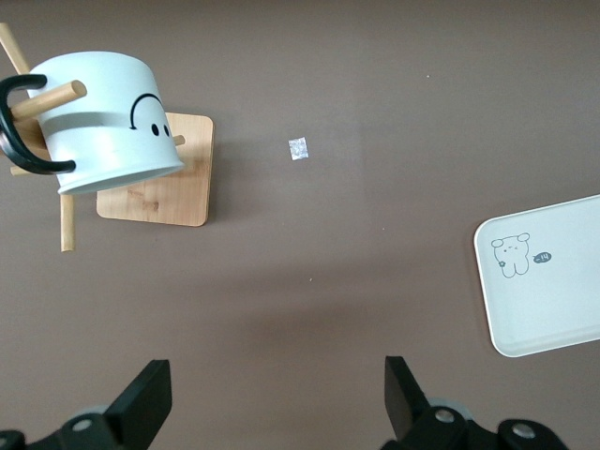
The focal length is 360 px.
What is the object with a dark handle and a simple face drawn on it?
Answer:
A mug
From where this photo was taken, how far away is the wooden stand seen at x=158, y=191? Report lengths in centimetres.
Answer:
Roughly 53.1 centimetres
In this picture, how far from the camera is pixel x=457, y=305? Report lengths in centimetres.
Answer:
Roughly 55.6 centimetres
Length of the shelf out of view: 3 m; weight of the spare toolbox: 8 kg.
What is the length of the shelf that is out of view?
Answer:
The shelf out of view is 3 m long.
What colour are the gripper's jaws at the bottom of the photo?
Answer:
The gripper's jaws are black.
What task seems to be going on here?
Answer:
The gripper seems to be working with a mug that hangs on a wooden rack, perhaps to take it off or to hang it up.
